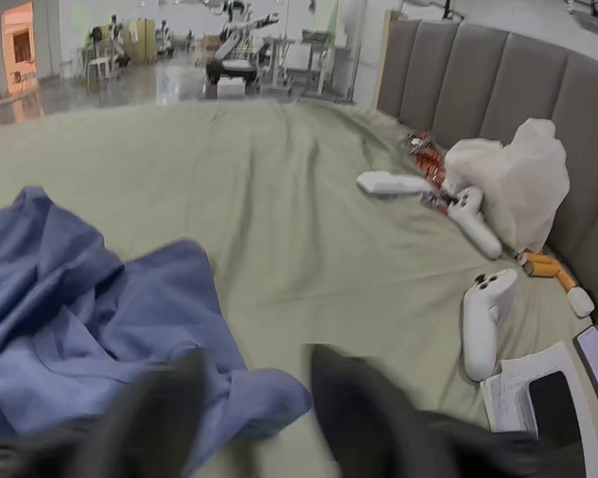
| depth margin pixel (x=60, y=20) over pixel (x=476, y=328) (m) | 2.87 |
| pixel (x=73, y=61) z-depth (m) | 3.90 |
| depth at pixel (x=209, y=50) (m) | 5.01 |
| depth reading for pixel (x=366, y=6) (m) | 2.36 |
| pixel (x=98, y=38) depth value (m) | 3.64 |
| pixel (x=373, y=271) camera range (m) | 0.29 |
